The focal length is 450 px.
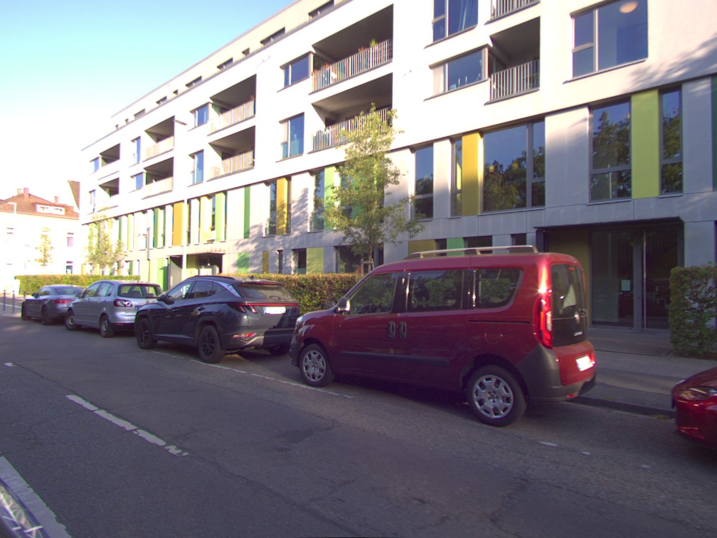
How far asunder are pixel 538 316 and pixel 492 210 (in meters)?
11.8

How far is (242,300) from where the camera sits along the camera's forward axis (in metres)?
8.08

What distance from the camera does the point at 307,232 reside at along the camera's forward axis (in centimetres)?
2188

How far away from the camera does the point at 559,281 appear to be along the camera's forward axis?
4.56m

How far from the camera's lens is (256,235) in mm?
24567

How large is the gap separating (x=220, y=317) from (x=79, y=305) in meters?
7.79

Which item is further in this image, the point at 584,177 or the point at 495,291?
the point at 584,177

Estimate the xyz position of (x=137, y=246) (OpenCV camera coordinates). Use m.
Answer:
(-17.25, -1.72, 34.64)

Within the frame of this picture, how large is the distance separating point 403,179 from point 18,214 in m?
55.9

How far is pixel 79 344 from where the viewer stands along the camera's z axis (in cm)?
955

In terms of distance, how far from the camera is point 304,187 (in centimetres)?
2205

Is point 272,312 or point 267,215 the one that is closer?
point 272,312

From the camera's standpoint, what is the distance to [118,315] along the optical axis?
38.8ft

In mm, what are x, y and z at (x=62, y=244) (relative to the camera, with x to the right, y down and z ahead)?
(-38174, -3118, 57058)

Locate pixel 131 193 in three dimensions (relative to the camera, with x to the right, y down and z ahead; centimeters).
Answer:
(-1809, -589, 3534)

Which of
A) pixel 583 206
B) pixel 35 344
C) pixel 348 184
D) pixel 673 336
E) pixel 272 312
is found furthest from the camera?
pixel 348 184

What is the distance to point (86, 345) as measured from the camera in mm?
9358

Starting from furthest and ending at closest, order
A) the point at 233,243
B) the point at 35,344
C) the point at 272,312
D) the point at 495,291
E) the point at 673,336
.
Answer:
the point at 233,243 > the point at 673,336 > the point at 35,344 > the point at 272,312 > the point at 495,291

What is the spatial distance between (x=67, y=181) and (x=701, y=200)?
245ft

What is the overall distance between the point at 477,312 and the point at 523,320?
49cm

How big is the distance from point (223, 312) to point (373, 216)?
27.6ft

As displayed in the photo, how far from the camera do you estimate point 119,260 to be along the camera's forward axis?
121 ft

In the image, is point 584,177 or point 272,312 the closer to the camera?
point 272,312
